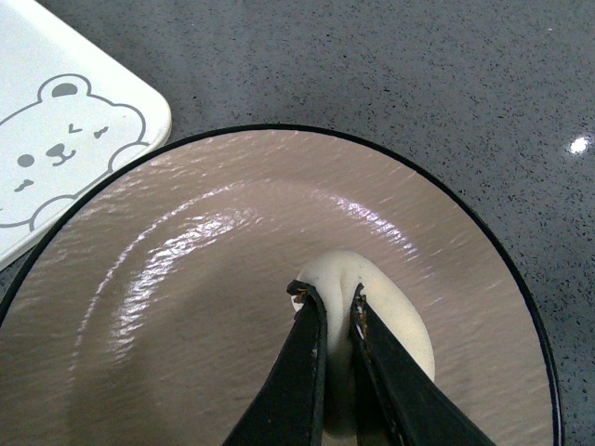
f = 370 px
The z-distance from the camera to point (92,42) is 28.8 centimeters.
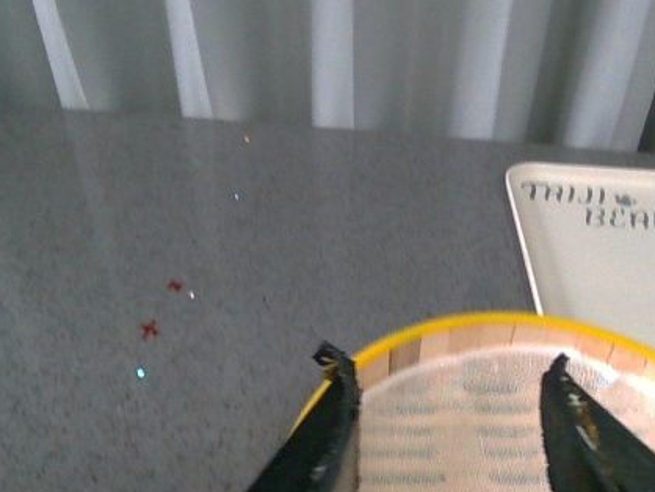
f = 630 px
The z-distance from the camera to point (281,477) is 7.4 centimeters.
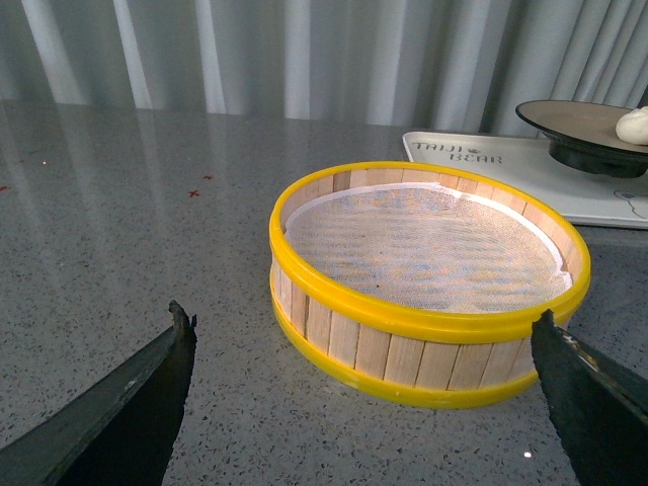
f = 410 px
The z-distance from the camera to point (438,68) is 70.3 centimeters.
